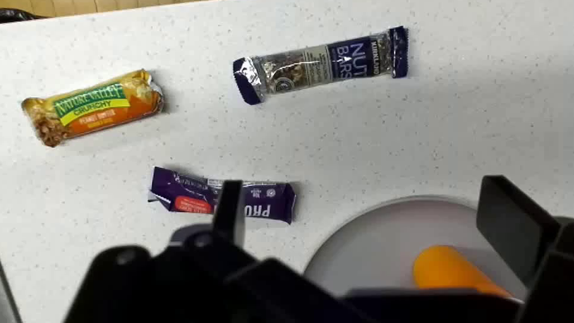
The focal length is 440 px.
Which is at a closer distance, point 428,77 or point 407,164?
point 428,77

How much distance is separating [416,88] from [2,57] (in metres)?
0.398

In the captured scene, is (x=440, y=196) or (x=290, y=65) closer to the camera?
(x=290, y=65)

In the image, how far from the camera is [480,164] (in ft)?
1.503

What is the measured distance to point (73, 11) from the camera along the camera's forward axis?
121.3cm

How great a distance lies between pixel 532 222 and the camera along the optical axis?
0.126 metres

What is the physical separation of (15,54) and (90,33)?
76mm

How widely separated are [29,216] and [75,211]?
0.050 meters

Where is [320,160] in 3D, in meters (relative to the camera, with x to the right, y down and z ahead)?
(0.035, -0.001, 0.452)

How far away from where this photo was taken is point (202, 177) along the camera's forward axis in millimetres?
454

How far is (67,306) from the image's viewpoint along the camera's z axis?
0.505 m

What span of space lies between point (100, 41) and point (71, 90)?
57 mm

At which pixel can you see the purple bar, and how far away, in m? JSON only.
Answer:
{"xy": [266, 202], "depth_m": 0.440}

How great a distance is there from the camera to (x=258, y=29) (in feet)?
1.326

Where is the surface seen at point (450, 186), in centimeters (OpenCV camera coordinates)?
(17.2, 2.6, 46.6)

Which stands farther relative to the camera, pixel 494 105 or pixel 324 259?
pixel 324 259

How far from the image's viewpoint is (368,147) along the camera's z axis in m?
0.448

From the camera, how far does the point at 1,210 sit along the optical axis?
0.461 metres
